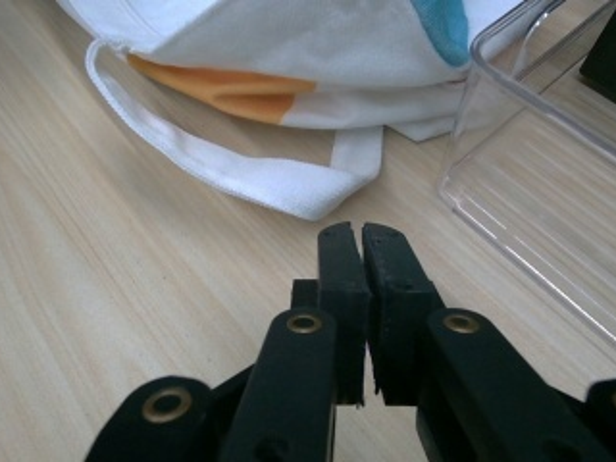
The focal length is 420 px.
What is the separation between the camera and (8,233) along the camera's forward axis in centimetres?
20.0

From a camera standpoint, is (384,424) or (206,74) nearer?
(384,424)

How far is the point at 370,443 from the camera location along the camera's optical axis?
145 millimetres

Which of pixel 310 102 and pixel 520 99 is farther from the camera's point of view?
pixel 310 102

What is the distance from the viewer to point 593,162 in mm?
182

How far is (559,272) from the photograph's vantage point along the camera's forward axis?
163mm

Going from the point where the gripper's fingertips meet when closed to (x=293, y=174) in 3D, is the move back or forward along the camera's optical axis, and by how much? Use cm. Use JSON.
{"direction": "forward", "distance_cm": 5.6}

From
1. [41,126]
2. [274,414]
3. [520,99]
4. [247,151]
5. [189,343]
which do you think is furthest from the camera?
[41,126]

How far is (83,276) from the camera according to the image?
18.6cm

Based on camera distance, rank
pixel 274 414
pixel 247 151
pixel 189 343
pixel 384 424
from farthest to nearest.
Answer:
1. pixel 247 151
2. pixel 189 343
3. pixel 384 424
4. pixel 274 414

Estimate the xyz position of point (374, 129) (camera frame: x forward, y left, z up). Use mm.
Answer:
(192, -31, 47)

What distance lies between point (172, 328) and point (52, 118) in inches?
5.64

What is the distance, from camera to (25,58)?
0.833 feet

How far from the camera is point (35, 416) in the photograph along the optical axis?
162 millimetres

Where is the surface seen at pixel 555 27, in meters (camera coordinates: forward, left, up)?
(0.221, -0.134, 0.110)

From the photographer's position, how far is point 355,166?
7.29 inches

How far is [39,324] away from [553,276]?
212 mm

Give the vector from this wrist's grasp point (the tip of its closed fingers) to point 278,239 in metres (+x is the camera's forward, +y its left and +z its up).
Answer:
(0.071, 0.025, 0.003)

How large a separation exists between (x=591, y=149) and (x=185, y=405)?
106mm

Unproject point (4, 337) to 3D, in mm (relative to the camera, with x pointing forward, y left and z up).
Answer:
(178, 126, -45)

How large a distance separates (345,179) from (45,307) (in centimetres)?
13.9

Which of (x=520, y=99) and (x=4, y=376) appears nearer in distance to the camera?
(x=520, y=99)

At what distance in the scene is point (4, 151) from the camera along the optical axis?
22.3 centimetres

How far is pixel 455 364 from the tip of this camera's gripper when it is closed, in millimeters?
54

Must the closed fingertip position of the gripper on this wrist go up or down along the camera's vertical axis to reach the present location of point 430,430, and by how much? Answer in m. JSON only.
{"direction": "down", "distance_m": 0.027}

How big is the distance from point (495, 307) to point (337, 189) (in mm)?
77

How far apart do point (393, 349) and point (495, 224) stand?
0.119m
